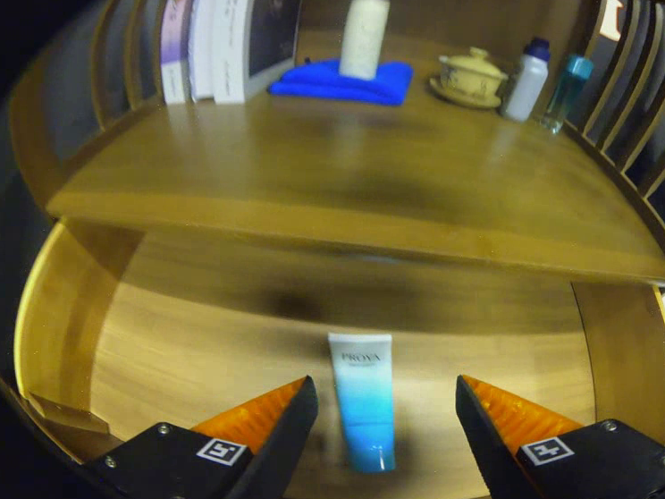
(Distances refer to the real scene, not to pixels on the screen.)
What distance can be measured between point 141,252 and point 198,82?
0.208 meters

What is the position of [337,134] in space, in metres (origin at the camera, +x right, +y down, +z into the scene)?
(0.001, -0.097, 0.202)

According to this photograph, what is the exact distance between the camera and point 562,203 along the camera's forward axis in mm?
163

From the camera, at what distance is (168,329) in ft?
0.702

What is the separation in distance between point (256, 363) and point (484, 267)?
0.175m

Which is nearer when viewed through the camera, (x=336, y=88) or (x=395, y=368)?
(x=395, y=368)

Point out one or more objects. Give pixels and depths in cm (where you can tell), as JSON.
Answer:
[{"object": "folded blue cloth", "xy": [342, 83], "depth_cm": 24.4}, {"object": "lidded cup", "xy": [470, 72], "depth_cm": 22.4}, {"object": "slim teal bottle", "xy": [567, 92], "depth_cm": 22.0}, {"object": "countertop", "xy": [360, 185], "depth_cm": 16.2}, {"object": "white pump bottle", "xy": [367, 24]}, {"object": "drawer", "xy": [73, 318]}]

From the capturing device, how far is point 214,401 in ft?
0.589

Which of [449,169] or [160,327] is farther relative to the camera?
[160,327]

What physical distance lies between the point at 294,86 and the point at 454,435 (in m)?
0.376

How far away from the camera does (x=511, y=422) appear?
76 millimetres

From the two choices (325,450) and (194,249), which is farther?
(194,249)

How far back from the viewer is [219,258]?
10.12 inches

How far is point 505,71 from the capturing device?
11.32 inches

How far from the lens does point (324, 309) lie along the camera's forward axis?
227mm

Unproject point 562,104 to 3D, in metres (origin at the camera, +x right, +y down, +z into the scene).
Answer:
(0.274, -0.219, 0.236)

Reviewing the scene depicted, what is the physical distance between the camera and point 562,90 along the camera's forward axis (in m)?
0.223

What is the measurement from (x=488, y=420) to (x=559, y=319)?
203 mm
